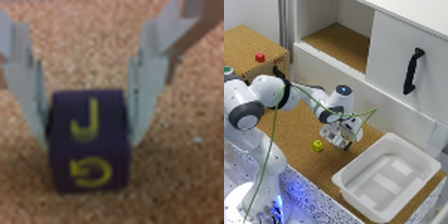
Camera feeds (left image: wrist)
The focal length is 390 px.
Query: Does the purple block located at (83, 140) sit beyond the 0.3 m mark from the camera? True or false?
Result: False
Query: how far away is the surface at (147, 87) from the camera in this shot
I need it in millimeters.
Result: 154 mm
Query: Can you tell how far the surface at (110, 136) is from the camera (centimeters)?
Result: 16.5 cm
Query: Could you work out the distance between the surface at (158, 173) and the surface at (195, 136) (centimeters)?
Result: 3.2 cm
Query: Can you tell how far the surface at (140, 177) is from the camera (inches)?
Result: 7.5 in
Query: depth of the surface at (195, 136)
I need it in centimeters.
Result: 20.7 cm
